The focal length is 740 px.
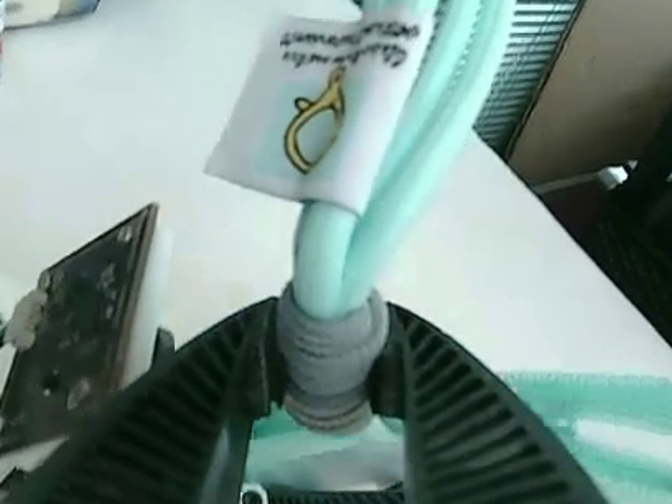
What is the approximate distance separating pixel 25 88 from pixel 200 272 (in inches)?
6.91

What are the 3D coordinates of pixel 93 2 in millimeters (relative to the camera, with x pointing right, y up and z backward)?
(-183, 188, -554)

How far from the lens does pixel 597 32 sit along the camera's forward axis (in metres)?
1.20

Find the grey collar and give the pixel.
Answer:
(328, 340)

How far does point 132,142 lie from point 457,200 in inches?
9.32

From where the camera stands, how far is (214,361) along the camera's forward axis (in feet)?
0.38

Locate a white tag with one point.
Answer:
[312, 102]

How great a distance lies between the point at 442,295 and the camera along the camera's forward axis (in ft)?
1.60

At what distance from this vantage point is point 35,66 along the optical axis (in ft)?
1.63

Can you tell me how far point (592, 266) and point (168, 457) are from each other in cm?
51.2

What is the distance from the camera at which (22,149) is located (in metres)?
0.45

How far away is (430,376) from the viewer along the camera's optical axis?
112mm

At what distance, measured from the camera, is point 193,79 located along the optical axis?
1.780 feet

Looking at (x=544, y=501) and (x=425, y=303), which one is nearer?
(x=544, y=501)

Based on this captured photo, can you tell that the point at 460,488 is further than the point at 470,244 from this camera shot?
No

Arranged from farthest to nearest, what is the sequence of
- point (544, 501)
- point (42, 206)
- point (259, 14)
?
point (259, 14) → point (42, 206) → point (544, 501)

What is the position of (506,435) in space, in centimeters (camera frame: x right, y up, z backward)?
(2.2, -2.4, -9.8)

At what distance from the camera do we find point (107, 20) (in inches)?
21.68
